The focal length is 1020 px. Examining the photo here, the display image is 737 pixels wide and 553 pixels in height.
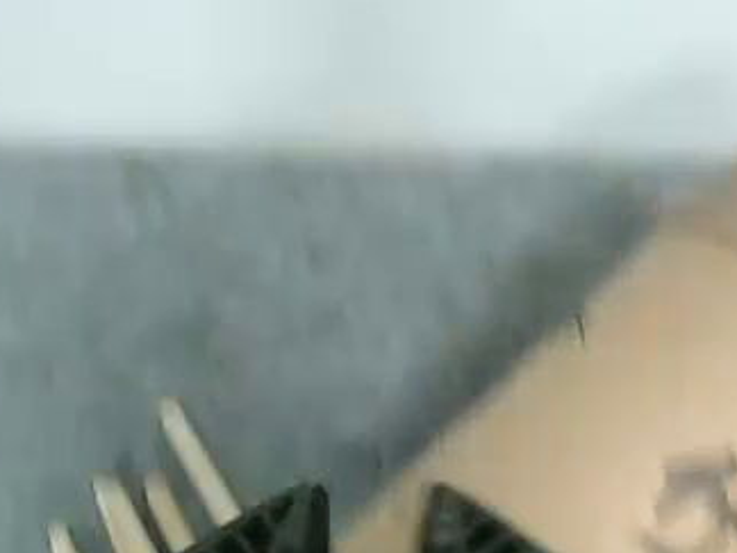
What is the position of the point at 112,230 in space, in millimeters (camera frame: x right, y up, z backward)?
(-75, 13, -304)

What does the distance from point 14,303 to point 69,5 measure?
85 mm

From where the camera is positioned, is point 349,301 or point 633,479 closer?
point 633,479

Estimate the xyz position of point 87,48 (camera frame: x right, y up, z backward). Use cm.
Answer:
(-8.2, 6.6, -30.5)

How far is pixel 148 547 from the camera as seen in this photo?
235mm

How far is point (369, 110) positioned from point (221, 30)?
4.7 centimetres

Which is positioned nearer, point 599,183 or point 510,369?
point 510,369

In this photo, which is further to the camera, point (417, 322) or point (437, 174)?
point (437, 174)

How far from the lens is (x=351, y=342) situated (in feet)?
0.861

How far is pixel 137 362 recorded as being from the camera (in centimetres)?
27.3

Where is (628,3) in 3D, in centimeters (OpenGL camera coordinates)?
(6.4, 6.7, -25.3)

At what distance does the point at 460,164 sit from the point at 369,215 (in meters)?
0.030

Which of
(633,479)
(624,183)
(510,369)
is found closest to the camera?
(633,479)

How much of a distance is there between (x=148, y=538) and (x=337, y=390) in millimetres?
57

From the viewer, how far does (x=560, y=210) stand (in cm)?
27.3

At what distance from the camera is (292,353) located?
0.866ft

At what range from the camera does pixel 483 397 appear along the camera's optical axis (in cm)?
24.4

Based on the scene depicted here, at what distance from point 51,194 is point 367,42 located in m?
0.112

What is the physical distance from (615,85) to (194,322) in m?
0.129

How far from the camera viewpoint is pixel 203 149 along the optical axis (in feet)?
1.043

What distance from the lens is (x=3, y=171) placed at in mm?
330

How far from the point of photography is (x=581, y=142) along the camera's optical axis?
0.941 feet

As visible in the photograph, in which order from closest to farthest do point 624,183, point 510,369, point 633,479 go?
point 633,479
point 510,369
point 624,183
